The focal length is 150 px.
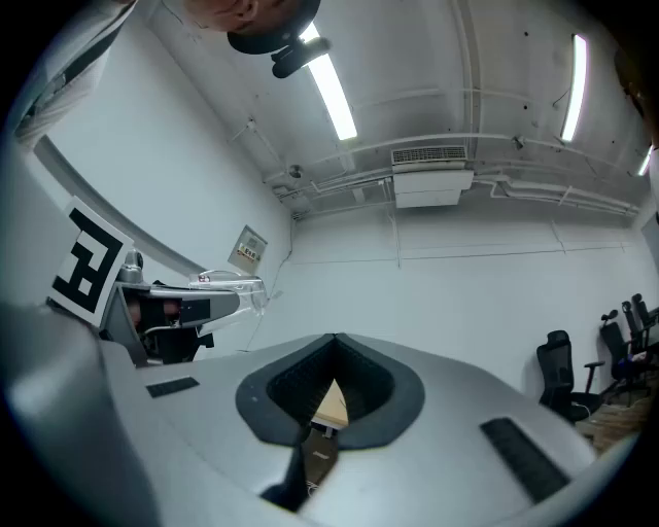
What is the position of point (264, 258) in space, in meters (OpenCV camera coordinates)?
(-1.031, -0.040, 2.237)

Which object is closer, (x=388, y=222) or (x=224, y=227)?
(x=224, y=227)

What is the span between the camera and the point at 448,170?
141.0 cm

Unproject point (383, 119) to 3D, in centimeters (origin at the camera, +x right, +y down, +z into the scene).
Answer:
(63.9, -177.4, 149.6)

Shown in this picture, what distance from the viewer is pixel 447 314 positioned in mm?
1392

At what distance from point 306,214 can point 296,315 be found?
1.762m

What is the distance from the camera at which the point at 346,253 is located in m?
2.259

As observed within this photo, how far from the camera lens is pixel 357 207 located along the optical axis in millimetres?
2470

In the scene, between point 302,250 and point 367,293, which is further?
point 302,250

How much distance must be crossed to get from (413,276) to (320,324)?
4.243 feet

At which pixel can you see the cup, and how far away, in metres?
(231, 285), 0.174 metres

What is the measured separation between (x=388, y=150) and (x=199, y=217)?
8.348 feet

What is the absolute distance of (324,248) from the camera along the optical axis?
246.5 centimetres

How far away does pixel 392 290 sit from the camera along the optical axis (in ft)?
5.769

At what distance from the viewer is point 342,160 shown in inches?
75.15

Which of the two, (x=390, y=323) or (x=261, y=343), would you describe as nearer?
(x=390, y=323)

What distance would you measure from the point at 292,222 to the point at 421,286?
2.395 metres

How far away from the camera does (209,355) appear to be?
53.45 inches
